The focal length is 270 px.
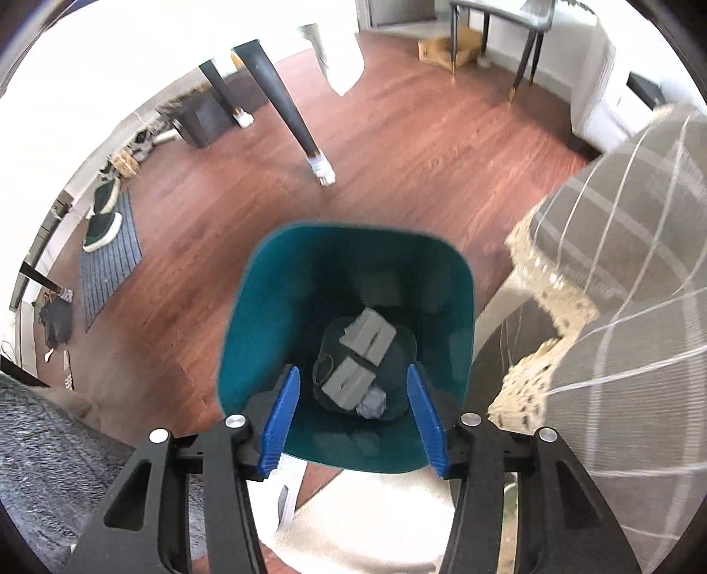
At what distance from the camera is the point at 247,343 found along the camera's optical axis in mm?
275

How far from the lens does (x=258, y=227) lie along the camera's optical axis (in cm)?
63.3

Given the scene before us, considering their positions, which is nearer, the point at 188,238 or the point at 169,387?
the point at 169,387

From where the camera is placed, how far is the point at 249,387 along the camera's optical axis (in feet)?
0.92

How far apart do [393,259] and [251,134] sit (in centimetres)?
83.9

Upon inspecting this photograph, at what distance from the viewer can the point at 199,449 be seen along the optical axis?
0.06 m

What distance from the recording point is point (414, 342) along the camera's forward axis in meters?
0.48

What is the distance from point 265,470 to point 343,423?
364mm

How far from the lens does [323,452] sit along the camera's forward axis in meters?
0.22

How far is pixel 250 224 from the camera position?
64.0 cm

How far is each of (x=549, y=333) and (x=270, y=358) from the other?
1.364 feet

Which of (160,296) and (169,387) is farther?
(160,296)

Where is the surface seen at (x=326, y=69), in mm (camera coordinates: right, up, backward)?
(-43, 375, -328)

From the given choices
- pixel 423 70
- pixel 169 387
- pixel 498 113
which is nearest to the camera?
pixel 169 387

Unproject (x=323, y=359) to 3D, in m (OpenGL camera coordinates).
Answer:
(-0.052, -0.110, -0.475)

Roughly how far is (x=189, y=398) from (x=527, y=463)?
0.64 m

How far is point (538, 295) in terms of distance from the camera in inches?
7.36

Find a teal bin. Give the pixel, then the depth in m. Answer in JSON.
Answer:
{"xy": [349, 349], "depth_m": 0.470}
